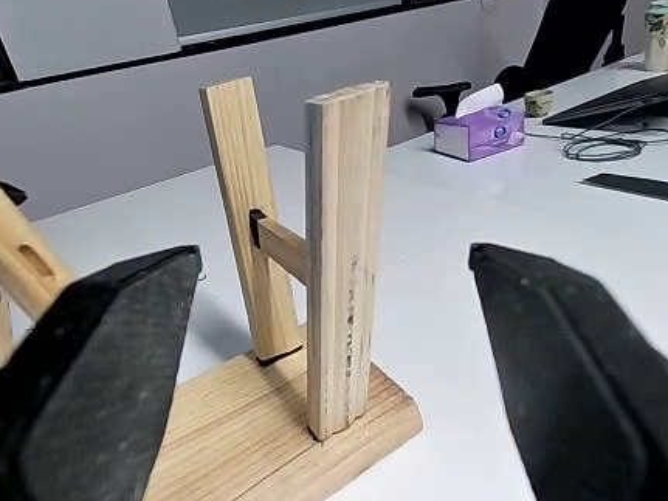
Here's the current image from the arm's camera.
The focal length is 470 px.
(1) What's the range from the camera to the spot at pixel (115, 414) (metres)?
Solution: 0.069 metres
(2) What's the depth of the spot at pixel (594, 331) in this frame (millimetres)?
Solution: 61 millimetres
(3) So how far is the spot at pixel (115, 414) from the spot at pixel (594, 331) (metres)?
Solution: 0.067 metres
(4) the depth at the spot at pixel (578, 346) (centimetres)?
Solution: 6.0 centimetres
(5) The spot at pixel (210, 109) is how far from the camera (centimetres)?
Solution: 26.3 centimetres
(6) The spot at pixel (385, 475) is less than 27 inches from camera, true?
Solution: yes
